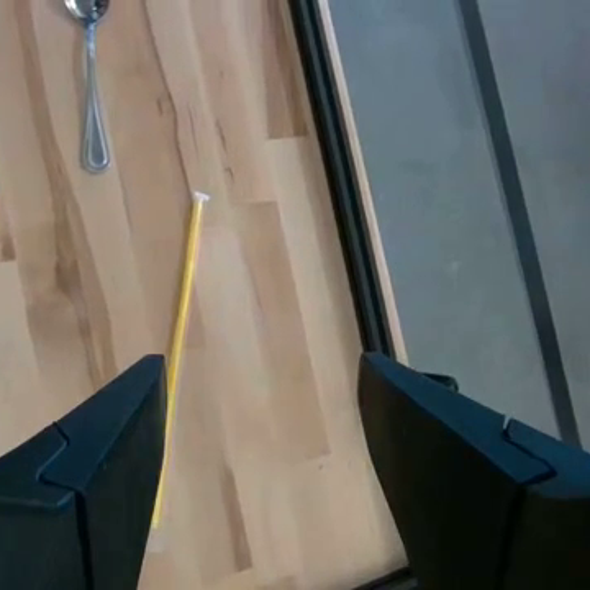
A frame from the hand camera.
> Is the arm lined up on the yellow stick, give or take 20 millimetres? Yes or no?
no
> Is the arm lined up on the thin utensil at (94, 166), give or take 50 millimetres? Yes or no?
no
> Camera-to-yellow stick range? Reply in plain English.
The scene depth at the yellow stick is 445 millimetres.
